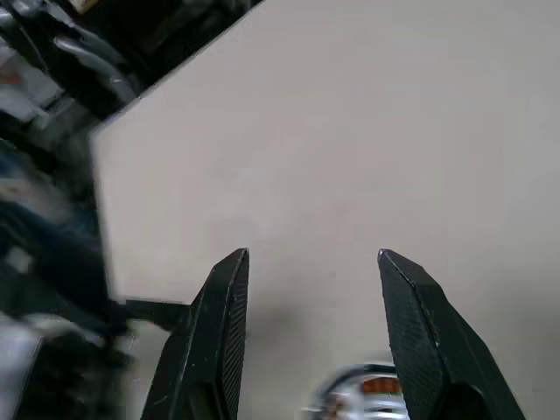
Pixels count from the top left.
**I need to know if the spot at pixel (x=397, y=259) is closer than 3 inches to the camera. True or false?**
false

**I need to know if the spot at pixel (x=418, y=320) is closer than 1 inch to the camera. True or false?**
false

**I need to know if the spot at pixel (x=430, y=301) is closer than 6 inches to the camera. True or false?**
true

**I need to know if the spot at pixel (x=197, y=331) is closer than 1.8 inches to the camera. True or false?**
false

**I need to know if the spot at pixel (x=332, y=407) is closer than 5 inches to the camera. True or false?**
false

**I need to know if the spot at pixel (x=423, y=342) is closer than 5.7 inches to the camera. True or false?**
true

